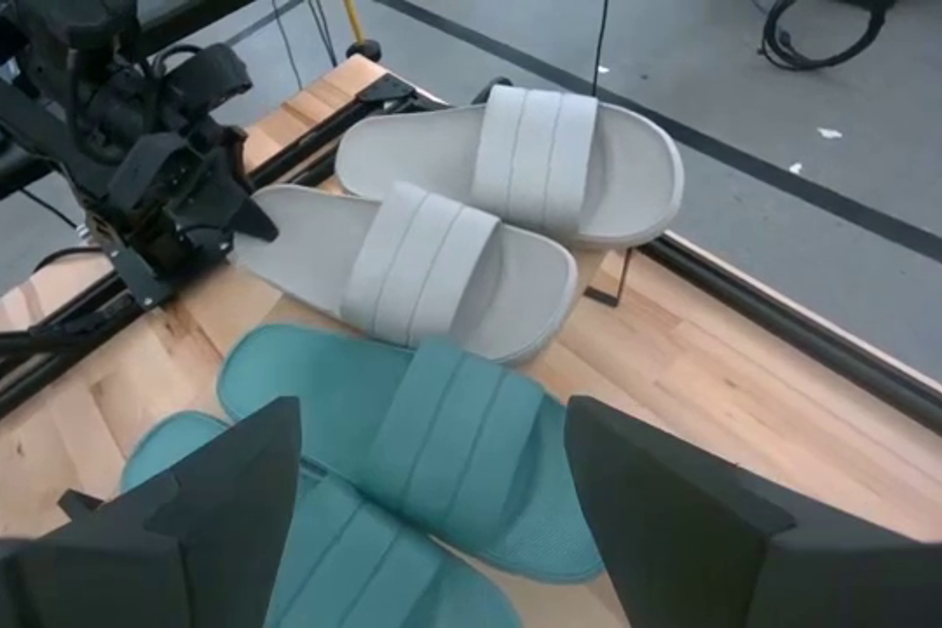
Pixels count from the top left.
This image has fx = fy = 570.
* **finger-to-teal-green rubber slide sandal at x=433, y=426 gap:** 7.6 inches
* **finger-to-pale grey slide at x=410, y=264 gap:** 9.7 inches
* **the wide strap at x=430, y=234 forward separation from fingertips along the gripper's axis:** 10.0 inches
